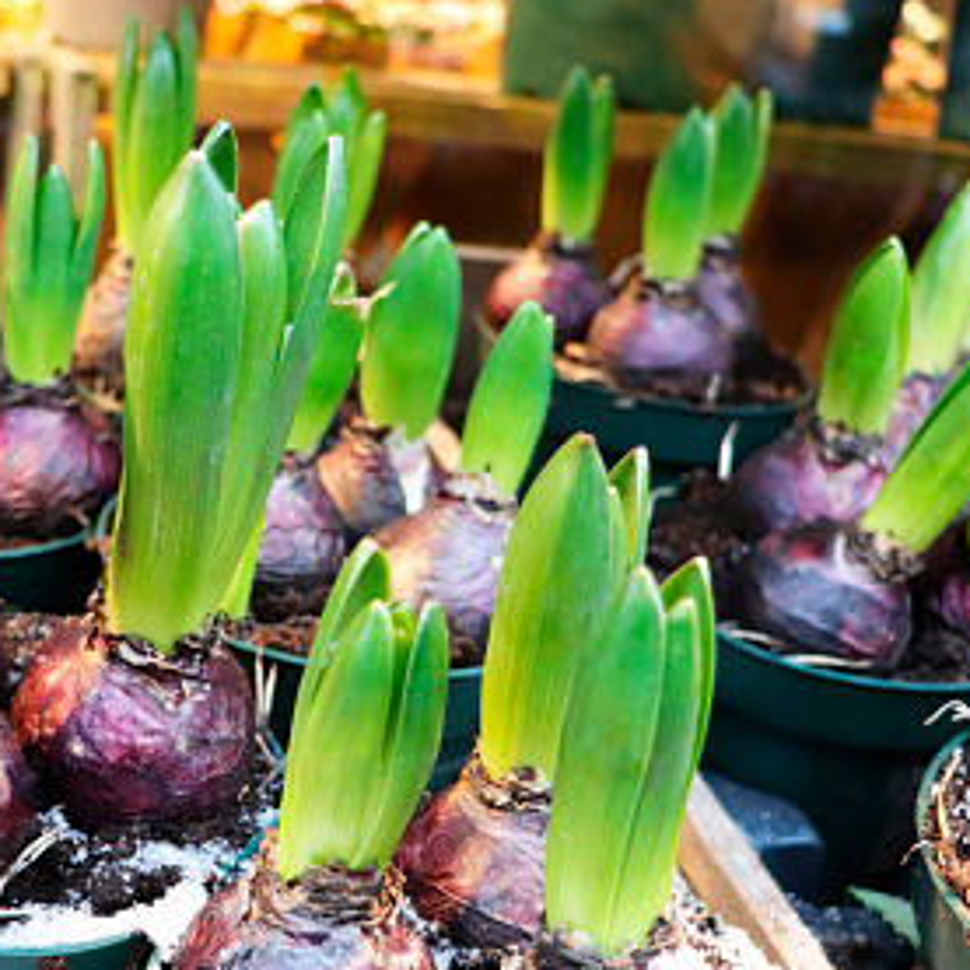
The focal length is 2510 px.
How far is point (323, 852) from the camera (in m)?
0.509
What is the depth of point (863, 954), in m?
0.693
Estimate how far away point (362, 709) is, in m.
0.490
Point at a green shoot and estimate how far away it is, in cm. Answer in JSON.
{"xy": [211, 386], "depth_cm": 52.7}
